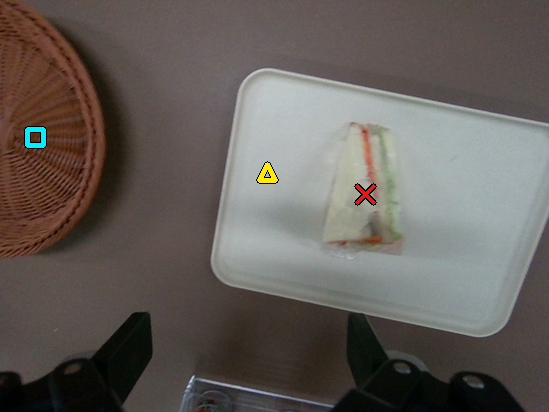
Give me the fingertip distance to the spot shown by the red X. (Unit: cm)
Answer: approximately 26.6 centimeters
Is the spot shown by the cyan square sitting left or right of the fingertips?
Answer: left
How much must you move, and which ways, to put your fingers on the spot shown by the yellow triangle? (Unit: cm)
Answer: right: 0.2 centimeters / up: 5.8 centimeters / forward: 25.0 centimeters
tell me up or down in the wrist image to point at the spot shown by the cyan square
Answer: up
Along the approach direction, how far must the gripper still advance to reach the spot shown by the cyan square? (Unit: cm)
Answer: approximately 26.2 centimeters
